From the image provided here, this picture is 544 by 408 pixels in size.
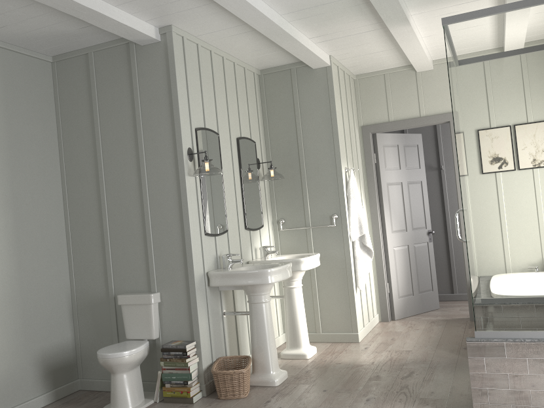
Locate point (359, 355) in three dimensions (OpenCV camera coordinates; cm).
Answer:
(75, 132, 513)

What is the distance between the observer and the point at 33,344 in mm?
4228

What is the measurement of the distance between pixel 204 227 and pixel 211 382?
1.17m

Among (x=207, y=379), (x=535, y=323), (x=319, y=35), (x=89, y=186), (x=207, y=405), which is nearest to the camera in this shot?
(x=535, y=323)

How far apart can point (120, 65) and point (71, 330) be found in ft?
7.17

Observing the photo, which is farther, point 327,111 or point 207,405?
point 327,111

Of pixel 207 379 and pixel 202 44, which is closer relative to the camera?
pixel 207 379

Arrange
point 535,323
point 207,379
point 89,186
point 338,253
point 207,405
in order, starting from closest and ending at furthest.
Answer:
point 535,323, point 207,405, point 207,379, point 89,186, point 338,253

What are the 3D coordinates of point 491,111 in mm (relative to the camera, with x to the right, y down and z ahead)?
(1265, -537, 3466)

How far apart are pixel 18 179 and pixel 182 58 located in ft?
5.10

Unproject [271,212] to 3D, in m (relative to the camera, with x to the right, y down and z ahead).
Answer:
(-0.01, 0.09, 5.91)

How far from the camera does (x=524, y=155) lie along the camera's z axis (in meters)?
3.41

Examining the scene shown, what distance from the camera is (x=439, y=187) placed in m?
7.62

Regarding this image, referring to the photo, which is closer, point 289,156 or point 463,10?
point 463,10

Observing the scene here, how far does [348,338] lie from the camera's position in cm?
566

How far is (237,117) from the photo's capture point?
5.33 m

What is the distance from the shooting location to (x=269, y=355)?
14.6ft

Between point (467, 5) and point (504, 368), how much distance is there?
9.18 ft

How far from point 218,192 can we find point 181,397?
5.36 ft

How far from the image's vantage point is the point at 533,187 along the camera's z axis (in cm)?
340

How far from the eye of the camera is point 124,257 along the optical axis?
14.7ft

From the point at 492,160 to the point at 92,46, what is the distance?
3092 millimetres

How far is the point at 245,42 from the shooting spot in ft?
16.2
